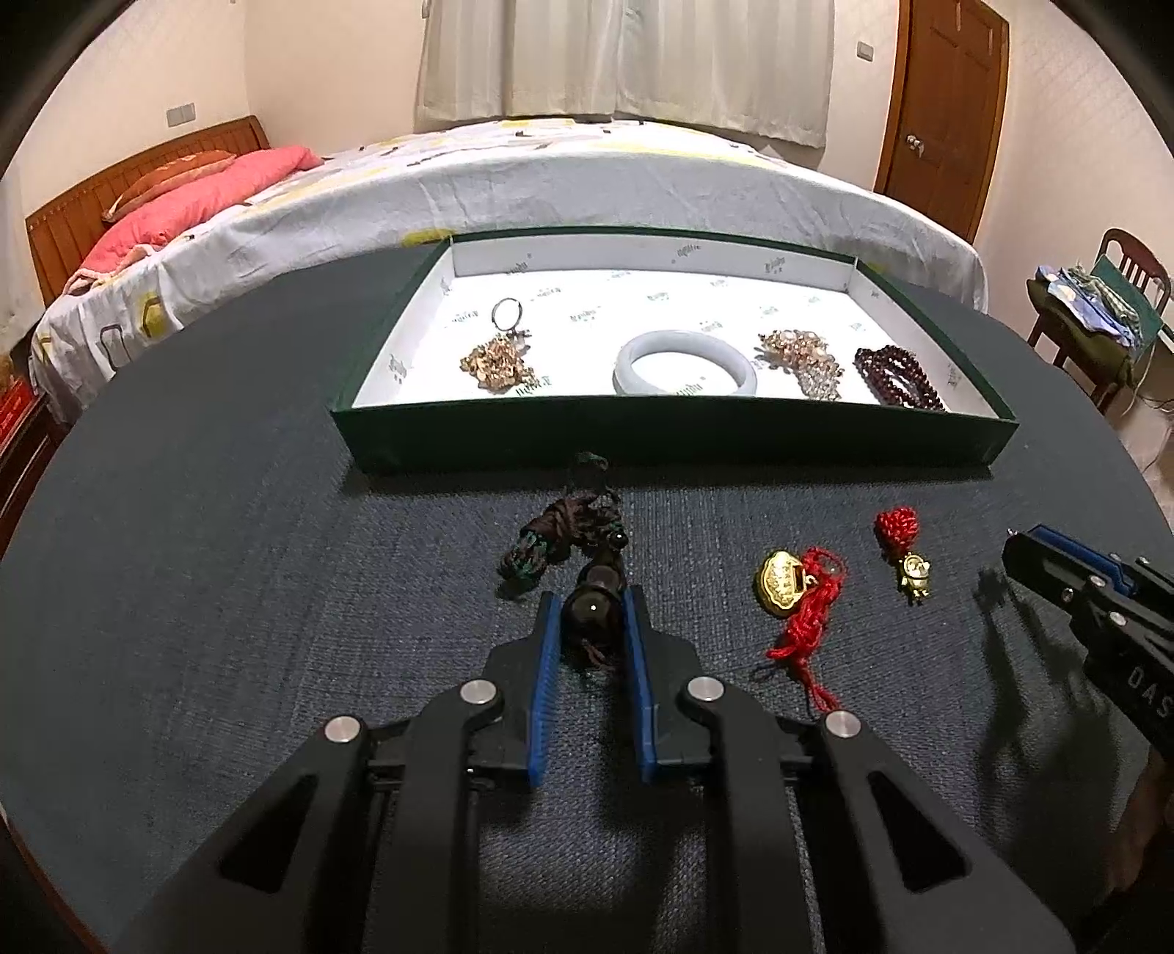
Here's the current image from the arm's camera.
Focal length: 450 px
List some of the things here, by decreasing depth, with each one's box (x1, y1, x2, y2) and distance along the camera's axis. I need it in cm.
- bed: [29, 117, 987, 418], 42.0 cm
- white jade bangle: [613, 331, 757, 396], 19.6 cm
- small gold figurine charm: [900, 553, 930, 603], 13.7 cm
- small gold figurine charm: [756, 550, 817, 616], 13.3 cm

